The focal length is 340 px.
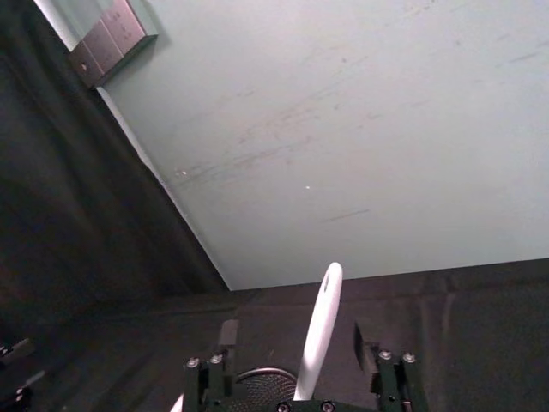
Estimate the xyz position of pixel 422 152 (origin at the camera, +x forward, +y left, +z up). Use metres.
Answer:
(0.624, -0.275, 0.100)

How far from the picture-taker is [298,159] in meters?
0.739

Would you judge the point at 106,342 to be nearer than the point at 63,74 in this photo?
Yes

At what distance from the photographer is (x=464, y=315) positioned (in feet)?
1.030

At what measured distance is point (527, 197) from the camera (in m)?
0.590

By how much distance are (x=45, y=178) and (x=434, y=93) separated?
87.3 centimetres

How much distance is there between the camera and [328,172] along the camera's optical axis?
2.375 feet

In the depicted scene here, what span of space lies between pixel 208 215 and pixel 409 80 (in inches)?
23.96

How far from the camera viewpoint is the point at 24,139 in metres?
0.791

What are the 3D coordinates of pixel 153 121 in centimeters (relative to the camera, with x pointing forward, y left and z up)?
(86.5, 31.0, 21.9)

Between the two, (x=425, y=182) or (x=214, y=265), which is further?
(x=214, y=265)

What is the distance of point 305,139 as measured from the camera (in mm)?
710

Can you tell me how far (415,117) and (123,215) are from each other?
75.4 centimetres

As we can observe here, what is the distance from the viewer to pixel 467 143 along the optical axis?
58.6 centimetres

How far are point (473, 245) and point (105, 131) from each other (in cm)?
90.4

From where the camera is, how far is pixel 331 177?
0.728 meters

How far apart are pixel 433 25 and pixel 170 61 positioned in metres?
0.537

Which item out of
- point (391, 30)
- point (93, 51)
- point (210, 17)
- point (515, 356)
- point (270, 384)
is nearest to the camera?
point (270, 384)

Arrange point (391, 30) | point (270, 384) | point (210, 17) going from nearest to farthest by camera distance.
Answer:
point (270, 384) < point (391, 30) < point (210, 17)

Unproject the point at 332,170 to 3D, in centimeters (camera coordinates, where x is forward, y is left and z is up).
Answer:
(71.9, -12.4, 7.7)

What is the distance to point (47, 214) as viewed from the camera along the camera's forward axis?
81.9 cm

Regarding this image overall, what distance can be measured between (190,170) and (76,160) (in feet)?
0.924

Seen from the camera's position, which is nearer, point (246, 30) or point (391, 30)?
point (391, 30)
